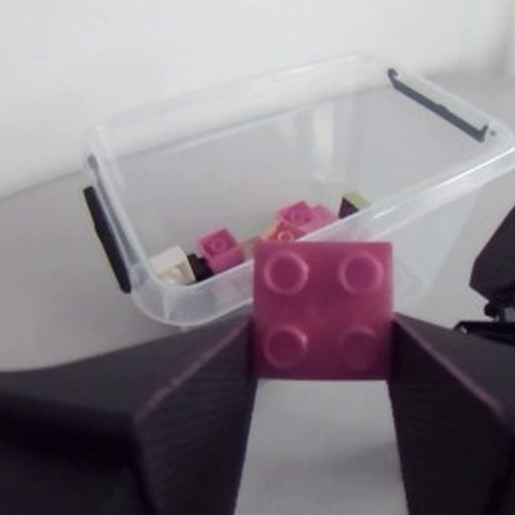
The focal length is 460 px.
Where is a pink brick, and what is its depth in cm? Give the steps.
Location: (324, 280)
Edges: (254, 310), (391, 310)
Size in the image = 391 − 254 = 137 px
Actual size ≈ 3.0 cm
Distance = focal length × actual size / size in the image = 460 × 3.0 / 137 = 10.1 cm
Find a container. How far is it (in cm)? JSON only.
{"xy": [324, 129], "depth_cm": 43.6}
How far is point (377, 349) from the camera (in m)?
0.096
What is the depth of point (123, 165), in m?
0.325
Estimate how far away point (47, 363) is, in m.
0.339
